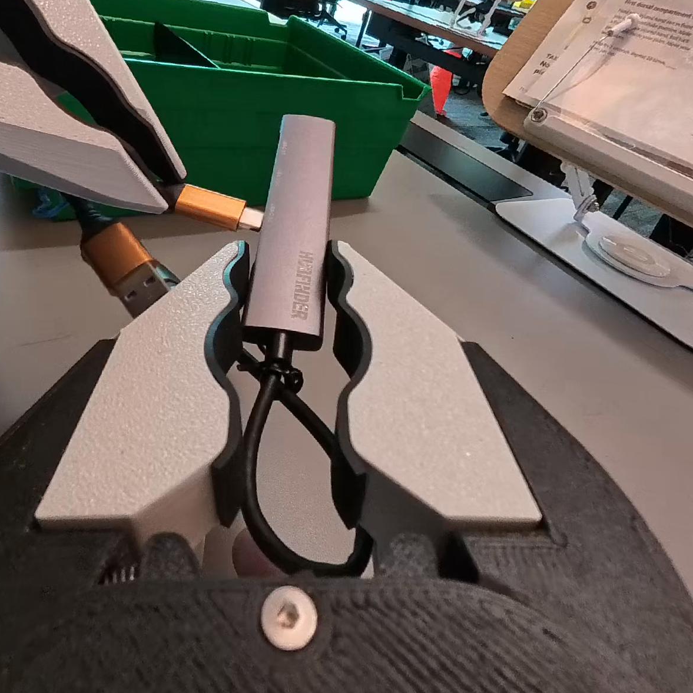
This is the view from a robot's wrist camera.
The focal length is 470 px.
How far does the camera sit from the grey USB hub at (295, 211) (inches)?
5.7 inches
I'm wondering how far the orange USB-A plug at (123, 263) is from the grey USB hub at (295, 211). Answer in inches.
2.1 inches
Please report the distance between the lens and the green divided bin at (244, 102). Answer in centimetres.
26.9 centimetres
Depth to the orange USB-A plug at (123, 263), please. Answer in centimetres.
12.0 centimetres
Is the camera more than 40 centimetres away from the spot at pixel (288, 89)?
Nope
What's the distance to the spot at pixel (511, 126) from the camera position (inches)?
15.4 inches
